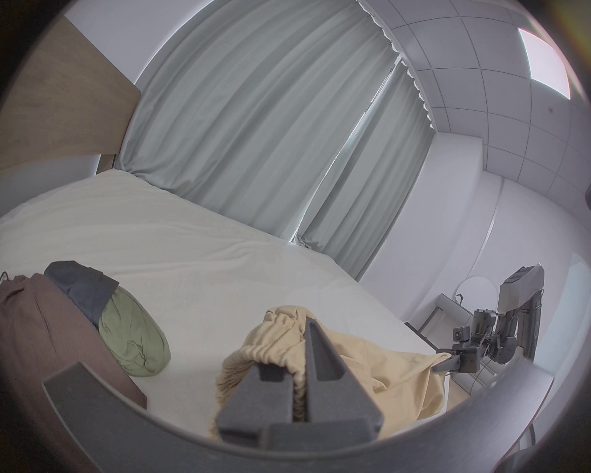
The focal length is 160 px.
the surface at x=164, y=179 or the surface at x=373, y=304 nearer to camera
surface at x=164, y=179
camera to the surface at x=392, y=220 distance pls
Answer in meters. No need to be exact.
2.0
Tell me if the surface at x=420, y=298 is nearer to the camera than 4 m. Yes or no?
yes
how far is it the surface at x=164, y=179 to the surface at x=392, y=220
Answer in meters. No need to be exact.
2.5
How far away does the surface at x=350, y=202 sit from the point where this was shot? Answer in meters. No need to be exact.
1.5
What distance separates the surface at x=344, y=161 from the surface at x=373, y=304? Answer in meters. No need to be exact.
1.2
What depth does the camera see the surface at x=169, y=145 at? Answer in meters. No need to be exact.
0.7
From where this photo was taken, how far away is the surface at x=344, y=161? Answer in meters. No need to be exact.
1.3
